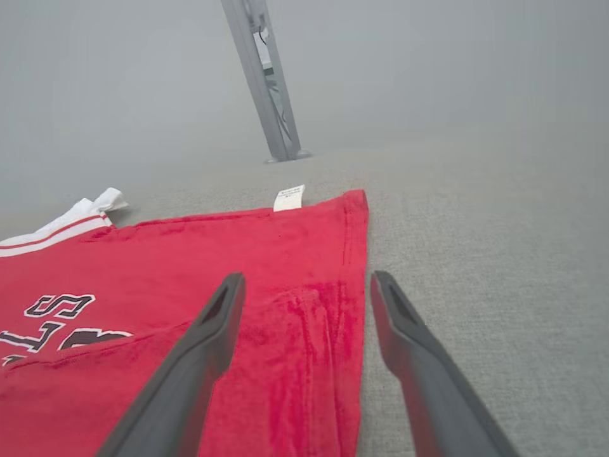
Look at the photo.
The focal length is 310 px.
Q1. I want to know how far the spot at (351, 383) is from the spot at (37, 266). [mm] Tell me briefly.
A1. Looks like 319 millimeters.

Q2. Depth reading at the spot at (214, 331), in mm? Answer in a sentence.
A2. The depth is 77 millimeters.

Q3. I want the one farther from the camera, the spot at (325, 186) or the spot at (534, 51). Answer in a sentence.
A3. The more distant is the spot at (534, 51).

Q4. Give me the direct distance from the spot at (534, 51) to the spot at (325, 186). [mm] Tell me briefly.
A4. About 517 millimeters, straight-line.

